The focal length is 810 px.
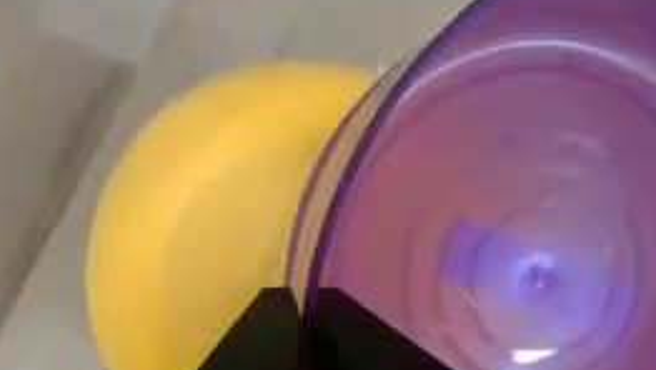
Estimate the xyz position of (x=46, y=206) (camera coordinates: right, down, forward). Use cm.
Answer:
(-10.0, 0.8, 27.9)

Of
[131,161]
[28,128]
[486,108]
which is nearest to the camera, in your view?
[486,108]

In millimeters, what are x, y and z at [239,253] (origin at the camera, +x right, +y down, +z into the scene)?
(-31, 24, 278)

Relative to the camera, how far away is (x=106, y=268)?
0.229m

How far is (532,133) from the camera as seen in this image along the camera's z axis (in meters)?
0.160

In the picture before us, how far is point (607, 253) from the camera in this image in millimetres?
167

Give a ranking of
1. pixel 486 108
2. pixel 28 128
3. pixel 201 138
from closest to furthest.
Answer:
1. pixel 486 108
2. pixel 201 138
3. pixel 28 128

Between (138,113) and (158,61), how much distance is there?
0.021 metres

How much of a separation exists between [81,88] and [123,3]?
0.118 feet

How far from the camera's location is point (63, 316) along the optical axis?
27.3 centimetres

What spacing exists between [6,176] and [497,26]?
19.8 cm

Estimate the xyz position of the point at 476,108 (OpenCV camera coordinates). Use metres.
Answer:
(0.027, -0.014, 0.155)

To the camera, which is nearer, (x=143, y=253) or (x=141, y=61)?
(x=143, y=253)

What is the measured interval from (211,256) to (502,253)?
0.136 meters

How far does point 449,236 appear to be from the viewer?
0.513 feet

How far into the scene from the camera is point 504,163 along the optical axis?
0.159 meters

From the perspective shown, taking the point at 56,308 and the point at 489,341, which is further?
the point at 56,308

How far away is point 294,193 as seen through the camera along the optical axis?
283 millimetres

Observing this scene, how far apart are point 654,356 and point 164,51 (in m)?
0.195

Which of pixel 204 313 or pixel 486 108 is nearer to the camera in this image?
pixel 486 108

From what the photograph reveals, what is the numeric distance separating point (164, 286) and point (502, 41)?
0.159 m

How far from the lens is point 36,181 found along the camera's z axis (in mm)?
281

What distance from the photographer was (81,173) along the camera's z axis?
0.926 feet
